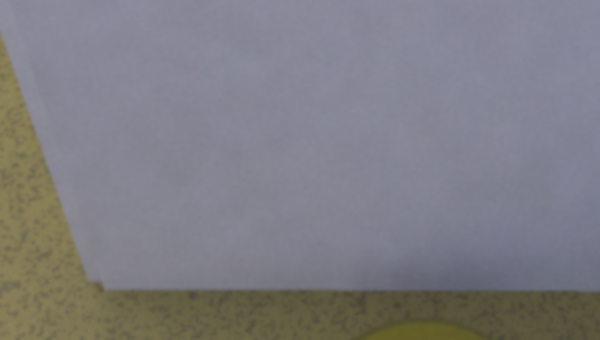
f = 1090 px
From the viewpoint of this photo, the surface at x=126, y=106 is 34 cm away.
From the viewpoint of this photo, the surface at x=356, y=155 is 36 cm away.
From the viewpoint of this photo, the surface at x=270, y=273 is 43 cm away.
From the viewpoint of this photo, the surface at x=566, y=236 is 40 cm away.
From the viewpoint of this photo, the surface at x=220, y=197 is 38 cm away.
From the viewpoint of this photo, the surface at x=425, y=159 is 36 cm away.
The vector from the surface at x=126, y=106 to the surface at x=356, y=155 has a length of 7 cm.
